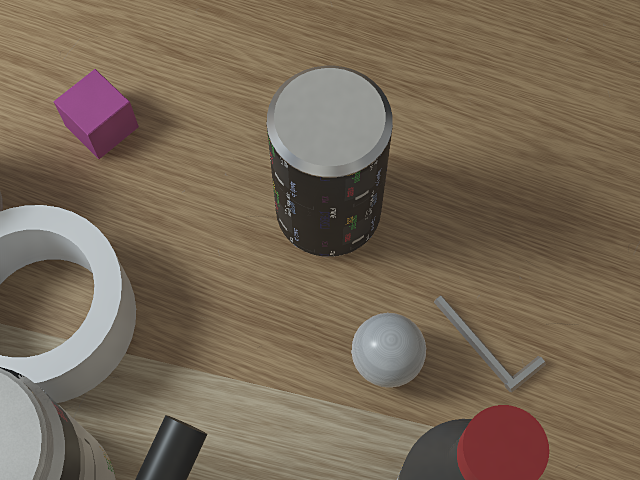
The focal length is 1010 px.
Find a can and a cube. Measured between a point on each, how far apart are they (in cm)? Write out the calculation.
Can: pixel (329, 158), depth ≈ 51.7 cm
Cube: pixel (96, 113), depth ≈ 62.7 cm
Gap across the image ≈ 14.8 cm
Depth gap = 62.7 - 51.7 = 11.0 cm
Distance = √(gap across the image² + depth gap²) = √(14.8² + 11.0²) = 18.4 cm
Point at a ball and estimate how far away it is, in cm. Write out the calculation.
Pixel: (388, 350)
Opposite edges: (389, 313), (389, 387)
Apparent size = 387 - 313 = 74 px
Physical size ≈ 4.2 cm
Distance = focal length · physical size / apparent size = 1010 · 4.2 / 74 = 57.3 cm
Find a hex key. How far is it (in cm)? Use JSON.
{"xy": [486, 353], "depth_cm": 59.8}
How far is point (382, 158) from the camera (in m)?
0.531
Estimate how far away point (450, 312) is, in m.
0.607
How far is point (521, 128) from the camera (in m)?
0.661
